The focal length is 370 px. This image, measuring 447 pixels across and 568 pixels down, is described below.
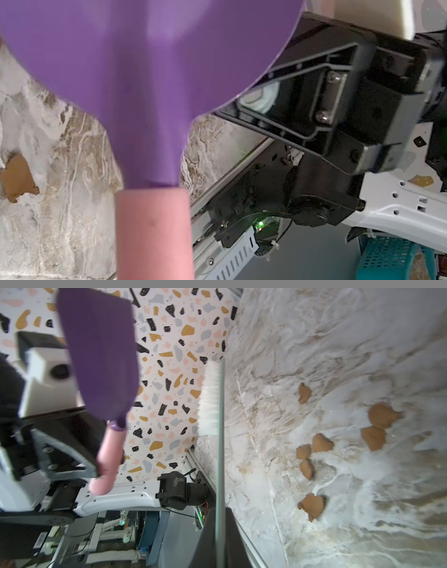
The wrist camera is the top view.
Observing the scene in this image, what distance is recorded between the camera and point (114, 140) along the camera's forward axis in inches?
3.35

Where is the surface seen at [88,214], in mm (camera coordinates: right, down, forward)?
(-136, 70, 352)

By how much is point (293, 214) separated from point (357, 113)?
0.913 feet

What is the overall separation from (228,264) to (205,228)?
6.8 centimetres

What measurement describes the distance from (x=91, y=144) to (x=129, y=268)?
1.011ft

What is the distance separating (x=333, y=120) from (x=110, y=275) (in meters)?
0.27

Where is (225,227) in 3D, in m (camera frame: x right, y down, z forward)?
(-0.001, 0.112, 0.498)

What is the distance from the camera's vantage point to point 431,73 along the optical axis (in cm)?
21.3

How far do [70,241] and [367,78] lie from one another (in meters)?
0.28

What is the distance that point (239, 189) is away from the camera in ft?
1.73

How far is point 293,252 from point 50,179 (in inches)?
17.67

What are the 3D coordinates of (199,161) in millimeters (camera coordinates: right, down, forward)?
(-33, 28, 481)

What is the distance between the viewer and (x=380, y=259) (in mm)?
821

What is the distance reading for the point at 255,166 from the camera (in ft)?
1.81

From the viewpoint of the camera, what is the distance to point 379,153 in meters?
0.23

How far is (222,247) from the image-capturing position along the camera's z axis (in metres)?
0.51

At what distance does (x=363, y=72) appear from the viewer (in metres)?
0.23

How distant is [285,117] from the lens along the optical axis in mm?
237
